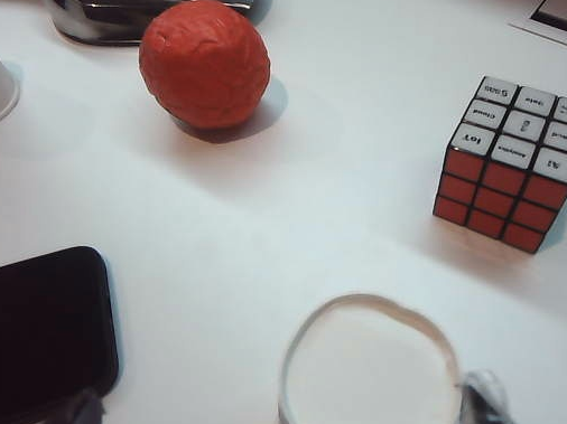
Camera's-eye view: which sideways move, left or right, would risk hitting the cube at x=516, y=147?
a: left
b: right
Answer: b
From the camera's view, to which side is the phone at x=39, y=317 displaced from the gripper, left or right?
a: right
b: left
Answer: b
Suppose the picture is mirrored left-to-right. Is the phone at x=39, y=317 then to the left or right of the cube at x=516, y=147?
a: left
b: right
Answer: b
